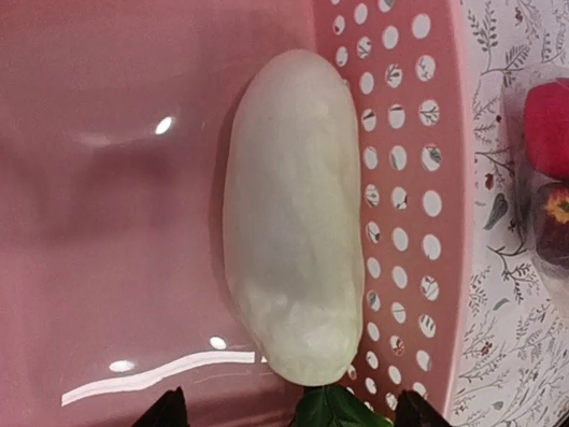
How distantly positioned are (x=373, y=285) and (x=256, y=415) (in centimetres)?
9.7

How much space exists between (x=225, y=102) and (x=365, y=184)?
0.07m

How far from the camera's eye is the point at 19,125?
0.384 ft

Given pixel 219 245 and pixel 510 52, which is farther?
pixel 510 52

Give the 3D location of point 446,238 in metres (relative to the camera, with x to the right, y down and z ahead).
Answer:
(0.052, 0.008, 0.110)

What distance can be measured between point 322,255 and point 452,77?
2.73 inches

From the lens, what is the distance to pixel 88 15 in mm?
122

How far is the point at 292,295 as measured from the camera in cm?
11.7

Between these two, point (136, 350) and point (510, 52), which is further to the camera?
point (510, 52)

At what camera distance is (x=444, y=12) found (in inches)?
3.72

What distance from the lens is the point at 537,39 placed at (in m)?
0.25

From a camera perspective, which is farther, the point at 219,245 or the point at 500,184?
the point at 500,184

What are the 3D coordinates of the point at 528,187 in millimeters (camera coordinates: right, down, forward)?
(173, -20, 221)

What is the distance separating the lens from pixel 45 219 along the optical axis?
0.13 meters

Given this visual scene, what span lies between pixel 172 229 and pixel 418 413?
11.5cm

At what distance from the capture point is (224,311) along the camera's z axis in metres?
0.16

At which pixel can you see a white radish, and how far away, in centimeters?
[294, 218], 11.4 centimeters

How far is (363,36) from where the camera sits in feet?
0.43
